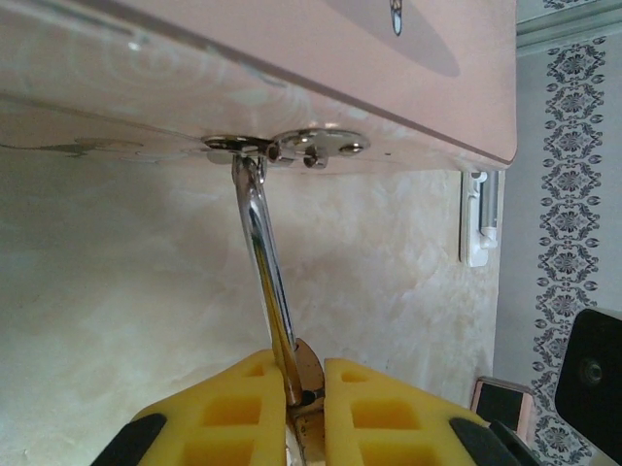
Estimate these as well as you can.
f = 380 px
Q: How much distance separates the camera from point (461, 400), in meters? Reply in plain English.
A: The estimated depth of point (461, 400) from the camera is 0.395 metres.
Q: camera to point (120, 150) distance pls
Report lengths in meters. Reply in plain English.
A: The picture puts point (120, 150) at a depth of 0.100 metres.
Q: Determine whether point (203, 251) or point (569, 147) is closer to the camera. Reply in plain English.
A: Between point (203, 251) and point (569, 147), the one more in the foreground is point (203, 251).
